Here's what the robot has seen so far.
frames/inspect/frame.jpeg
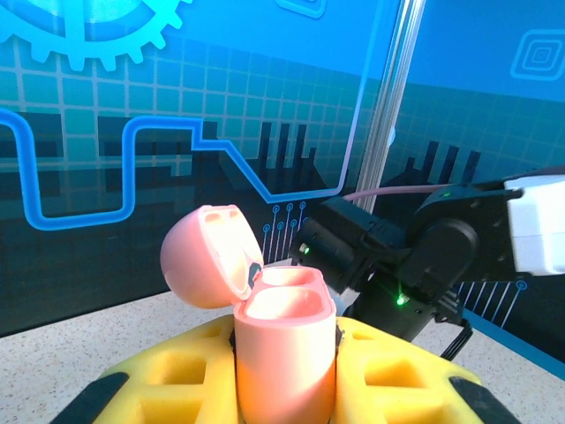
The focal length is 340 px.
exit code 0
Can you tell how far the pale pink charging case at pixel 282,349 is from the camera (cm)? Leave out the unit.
6.2
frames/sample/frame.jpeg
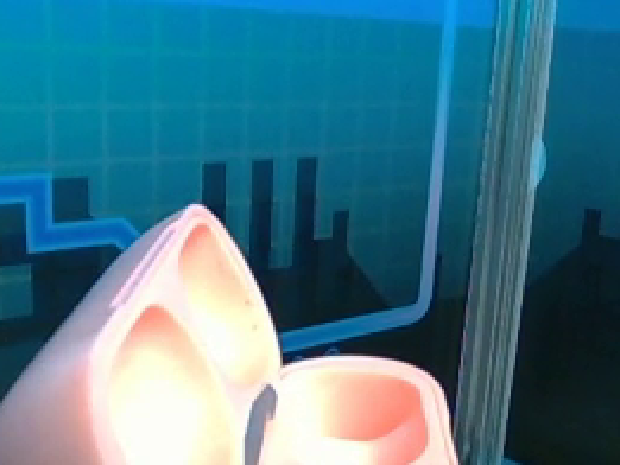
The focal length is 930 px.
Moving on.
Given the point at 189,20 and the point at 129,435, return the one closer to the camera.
point at 129,435
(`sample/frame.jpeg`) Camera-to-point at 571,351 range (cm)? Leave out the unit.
83.9
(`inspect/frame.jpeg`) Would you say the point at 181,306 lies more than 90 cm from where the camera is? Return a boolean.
False
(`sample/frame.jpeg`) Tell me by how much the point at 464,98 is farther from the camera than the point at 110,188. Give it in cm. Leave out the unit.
21.2
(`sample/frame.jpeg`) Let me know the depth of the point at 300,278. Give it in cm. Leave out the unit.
73.6
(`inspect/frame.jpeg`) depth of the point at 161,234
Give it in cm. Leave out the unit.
55.3
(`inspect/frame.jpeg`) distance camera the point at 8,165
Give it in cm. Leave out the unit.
39.6
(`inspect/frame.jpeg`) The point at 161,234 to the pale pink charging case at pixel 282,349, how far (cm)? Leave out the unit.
52.9
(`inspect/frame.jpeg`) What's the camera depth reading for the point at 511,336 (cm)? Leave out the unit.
63.6
